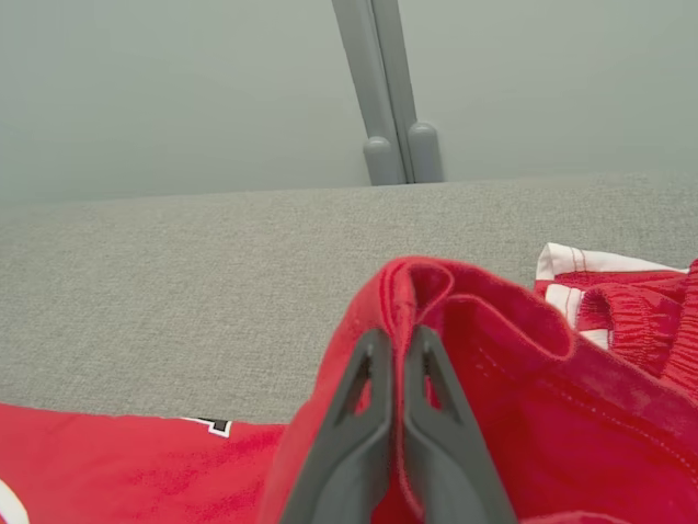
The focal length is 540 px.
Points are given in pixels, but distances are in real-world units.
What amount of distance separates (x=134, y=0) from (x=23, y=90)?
0.808ft

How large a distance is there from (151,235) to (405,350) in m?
0.378

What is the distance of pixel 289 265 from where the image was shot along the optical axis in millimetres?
359

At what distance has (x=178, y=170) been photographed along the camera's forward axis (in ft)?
2.664

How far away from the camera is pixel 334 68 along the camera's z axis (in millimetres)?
656

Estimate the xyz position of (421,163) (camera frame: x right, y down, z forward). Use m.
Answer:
(0.098, -0.129, 0.724)

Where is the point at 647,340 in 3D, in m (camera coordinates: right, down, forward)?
(0.126, 0.033, 0.220)

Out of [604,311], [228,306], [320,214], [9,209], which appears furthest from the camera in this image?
[9,209]

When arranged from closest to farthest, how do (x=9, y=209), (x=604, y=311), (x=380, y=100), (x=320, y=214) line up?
(x=604, y=311), (x=320, y=214), (x=9, y=209), (x=380, y=100)

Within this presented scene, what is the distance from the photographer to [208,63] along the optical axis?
2.252ft

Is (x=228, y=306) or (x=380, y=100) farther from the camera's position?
(x=380, y=100)

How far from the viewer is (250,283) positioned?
1.157 feet

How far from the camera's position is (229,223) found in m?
0.426

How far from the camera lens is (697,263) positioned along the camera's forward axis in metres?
0.228

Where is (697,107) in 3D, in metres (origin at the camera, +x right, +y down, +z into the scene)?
(0.393, -0.174, 0.596)

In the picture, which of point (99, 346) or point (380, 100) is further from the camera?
point (380, 100)

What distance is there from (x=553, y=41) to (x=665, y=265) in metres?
0.386

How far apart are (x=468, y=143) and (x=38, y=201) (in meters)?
0.702

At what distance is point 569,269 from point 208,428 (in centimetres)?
20.1

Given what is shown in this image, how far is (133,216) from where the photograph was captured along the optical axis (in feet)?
1.559

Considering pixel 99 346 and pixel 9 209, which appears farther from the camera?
pixel 9 209

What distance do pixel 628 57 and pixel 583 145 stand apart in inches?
4.47

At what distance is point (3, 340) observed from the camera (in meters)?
0.370
